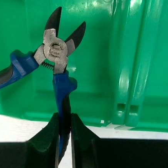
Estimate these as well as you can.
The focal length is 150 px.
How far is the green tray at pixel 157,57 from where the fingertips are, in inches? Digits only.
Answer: 4.9
